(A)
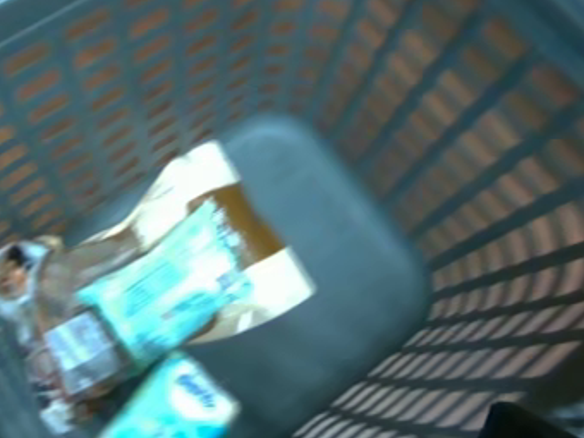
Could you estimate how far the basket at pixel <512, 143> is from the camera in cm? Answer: 34.7
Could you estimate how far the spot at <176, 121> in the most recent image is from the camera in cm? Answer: 40.6
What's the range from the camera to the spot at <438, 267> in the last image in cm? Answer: 46.3
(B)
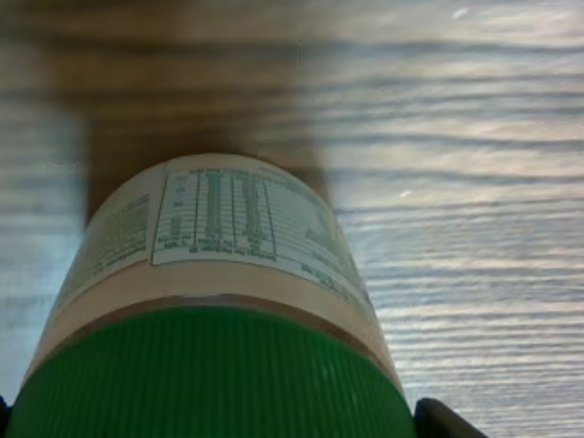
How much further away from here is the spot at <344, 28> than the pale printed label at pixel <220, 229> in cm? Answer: 2.8
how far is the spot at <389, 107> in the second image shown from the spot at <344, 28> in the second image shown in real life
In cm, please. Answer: 2.2
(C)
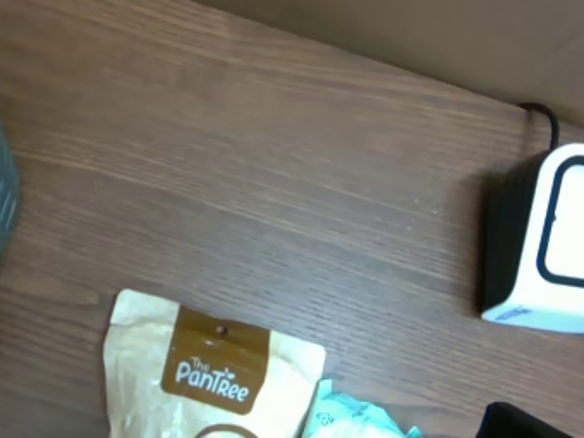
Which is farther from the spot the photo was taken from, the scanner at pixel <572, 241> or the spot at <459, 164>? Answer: spot at <459, 164>
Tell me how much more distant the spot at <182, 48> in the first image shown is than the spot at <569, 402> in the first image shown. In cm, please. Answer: 12.1
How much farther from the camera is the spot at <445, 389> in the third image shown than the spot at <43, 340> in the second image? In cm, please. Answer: 34.4
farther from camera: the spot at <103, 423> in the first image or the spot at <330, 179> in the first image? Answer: spot at <330, 179> in the first image
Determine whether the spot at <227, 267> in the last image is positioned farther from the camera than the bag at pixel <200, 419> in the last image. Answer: Yes
